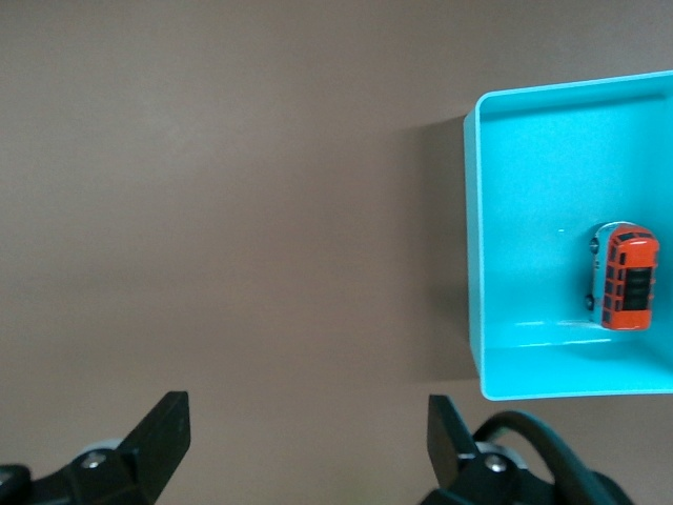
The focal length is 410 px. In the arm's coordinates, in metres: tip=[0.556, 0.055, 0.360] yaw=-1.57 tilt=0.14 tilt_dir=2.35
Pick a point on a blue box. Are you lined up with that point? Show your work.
Blue box: pixel (566, 158)
Where the gripper would land: (356, 240)
Error right in the picture ≈ 0.245 m
Error up in the picture ≈ 0.100 m
Picture right, in the arm's axes = (cos(yaw), sin(yaw)) = (cos(-1.57), sin(-1.57)) = (0.001, -1.000)
Picture up, in the arm's axes = (-sin(yaw), cos(yaw)) = (1.000, 0.001)
Move = error right · picture right + error up · picture up = 0.245 · (0.001, -1.000) + 0.100 · (1.000, 0.001) = (0.100, -0.245) m
New position = tip + move = (0.556, 0.055) + (0.100, -0.245) = (0.656, -0.190) m
Length of the move = √(0.100² + (-0.245)²) = 0.265 m
Lined up (within 0.02 m)? 0.265 ≥ 0.02, so no
